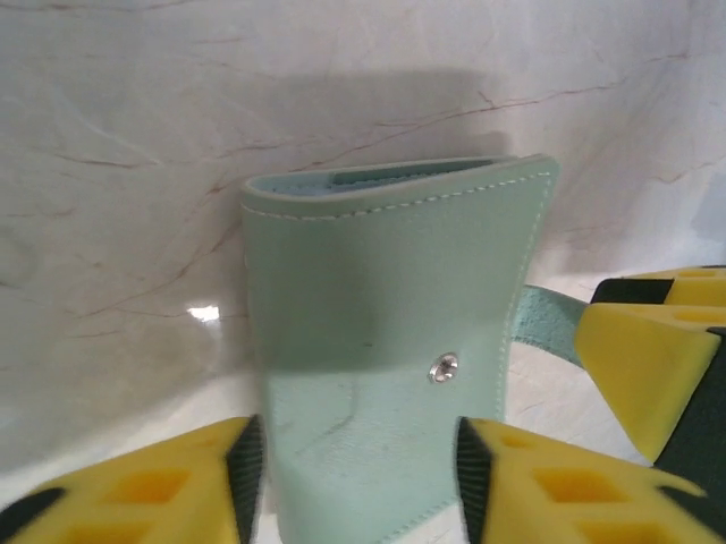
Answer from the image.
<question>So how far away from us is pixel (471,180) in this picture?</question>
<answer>The range from the camera to pixel (471,180) is 3.6 in.</answer>
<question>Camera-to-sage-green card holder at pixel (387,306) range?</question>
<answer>From the viewpoint of this photo, the sage-green card holder at pixel (387,306) is 3.7 in away.</answer>
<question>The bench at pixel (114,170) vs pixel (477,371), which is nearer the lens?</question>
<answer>Comparing the bench at pixel (114,170) with pixel (477,371), the nearer to the camera is the bench at pixel (114,170).</answer>
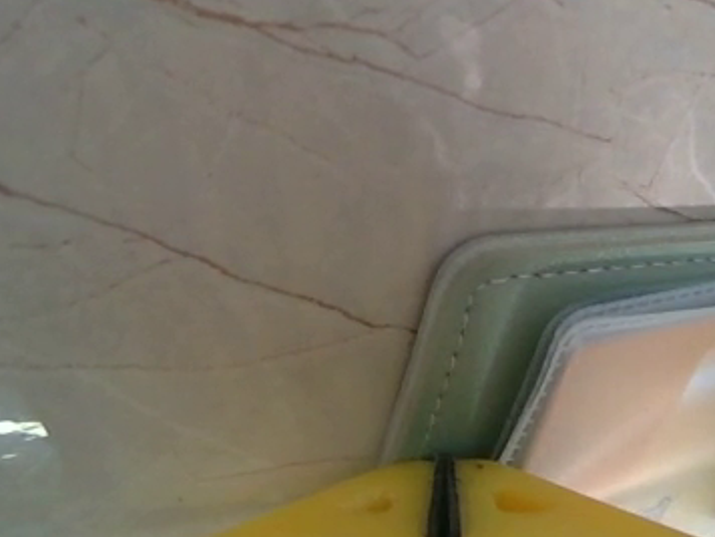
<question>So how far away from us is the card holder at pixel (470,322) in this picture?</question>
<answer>The range from the camera to the card holder at pixel (470,322) is 3.2 in.</answer>
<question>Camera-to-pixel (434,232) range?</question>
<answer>From the viewpoint of this photo, pixel (434,232) is 2.9 in away.</answer>
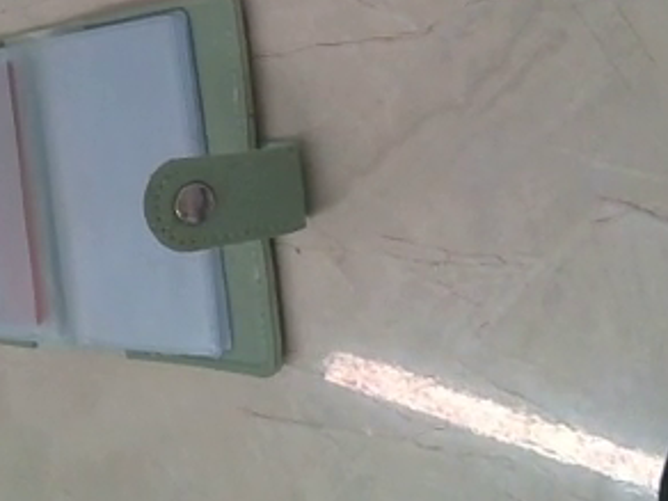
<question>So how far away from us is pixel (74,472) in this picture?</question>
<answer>The range from the camera to pixel (74,472) is 12.1 in.</answer>
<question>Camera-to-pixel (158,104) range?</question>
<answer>From the viewpoint of this photo, pixel (158,104) is 9.7 in away.</answer>
